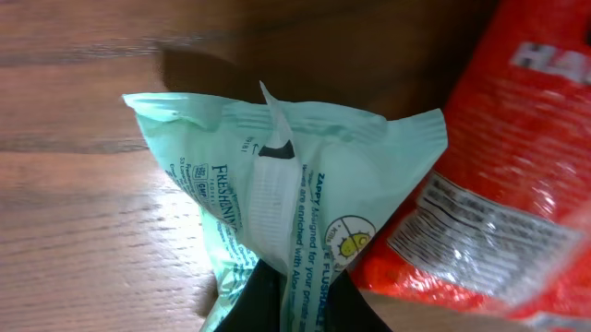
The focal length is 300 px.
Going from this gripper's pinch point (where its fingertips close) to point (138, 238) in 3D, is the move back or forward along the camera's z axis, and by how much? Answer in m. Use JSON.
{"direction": "forward", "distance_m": 0.021}

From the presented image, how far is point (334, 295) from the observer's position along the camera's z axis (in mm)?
65

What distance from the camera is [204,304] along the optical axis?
131 mm

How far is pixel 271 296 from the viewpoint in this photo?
0.218 ft

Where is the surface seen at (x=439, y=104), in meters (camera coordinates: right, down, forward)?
(0.052, -0.021, 0.106)

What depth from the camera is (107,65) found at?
93mm

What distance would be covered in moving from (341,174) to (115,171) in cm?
7.9

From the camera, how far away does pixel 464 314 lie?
0.481ft

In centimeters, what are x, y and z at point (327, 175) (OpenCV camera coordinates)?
(1.0, 0.3, 8.4)

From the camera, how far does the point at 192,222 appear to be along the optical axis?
0.116 m

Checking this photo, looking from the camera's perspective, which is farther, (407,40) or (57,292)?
(57,292)

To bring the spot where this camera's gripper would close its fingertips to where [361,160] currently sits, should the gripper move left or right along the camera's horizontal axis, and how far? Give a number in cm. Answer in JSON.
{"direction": "right", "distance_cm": 2.1}

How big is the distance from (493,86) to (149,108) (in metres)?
0.102

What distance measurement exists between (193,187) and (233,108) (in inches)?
1.09

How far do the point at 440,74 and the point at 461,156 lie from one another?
3.2cm

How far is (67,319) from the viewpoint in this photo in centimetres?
12.8

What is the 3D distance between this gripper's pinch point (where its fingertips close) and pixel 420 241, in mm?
43

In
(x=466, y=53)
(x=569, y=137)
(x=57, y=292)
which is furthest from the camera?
(x=57, y=292)

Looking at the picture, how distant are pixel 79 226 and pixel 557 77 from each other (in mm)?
159

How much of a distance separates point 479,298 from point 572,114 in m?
0.061

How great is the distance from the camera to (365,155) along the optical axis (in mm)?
92

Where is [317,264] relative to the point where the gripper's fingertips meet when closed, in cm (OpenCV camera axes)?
(0.7, -0.9, -1.7)

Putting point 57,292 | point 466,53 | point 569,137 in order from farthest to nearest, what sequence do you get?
point 57,292 → point 466,53 → point 569,137

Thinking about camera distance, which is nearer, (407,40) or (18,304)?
(407,40)

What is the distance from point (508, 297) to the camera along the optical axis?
0.095 m

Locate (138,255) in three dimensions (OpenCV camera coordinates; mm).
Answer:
(-62, 37, 119)
